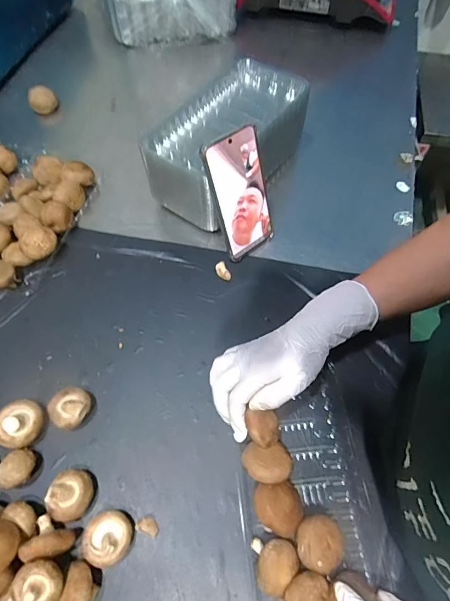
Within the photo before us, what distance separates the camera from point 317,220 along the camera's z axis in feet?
1.75

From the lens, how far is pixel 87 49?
793 mm

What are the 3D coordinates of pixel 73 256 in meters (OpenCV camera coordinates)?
(-0.211, -0.061, 0.512)

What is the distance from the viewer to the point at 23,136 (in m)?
0.63

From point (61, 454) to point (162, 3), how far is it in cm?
77.3

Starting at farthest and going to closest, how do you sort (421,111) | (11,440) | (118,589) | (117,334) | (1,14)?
1. (421,111)
2. (1,14)
3. (117,334)
4. (11,440)
5. (118,589)

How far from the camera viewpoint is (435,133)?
98.7 cm

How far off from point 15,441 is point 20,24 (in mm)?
785

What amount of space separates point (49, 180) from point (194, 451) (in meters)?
0.43

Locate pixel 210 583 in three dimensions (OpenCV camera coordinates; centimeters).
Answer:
(-1.4, 25.8, 34.6)

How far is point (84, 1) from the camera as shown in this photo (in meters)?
0.84

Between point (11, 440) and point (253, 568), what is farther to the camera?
point (11, 440)

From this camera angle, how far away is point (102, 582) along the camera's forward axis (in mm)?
343

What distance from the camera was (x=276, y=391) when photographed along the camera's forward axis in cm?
35.0

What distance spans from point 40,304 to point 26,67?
0.54m

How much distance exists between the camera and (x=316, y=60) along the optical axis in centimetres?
84.4

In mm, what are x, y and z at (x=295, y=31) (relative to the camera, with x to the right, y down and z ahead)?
(154, -589, 789)

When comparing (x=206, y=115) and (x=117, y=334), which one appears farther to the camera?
(x=206, y=115)

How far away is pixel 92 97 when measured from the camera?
67.0 cm

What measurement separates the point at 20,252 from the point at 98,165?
20.4cm

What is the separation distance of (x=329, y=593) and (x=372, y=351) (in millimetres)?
239

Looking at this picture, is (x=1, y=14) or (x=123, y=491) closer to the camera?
(x=123, y=491)

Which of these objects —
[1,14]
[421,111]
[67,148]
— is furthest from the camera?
[421,111]
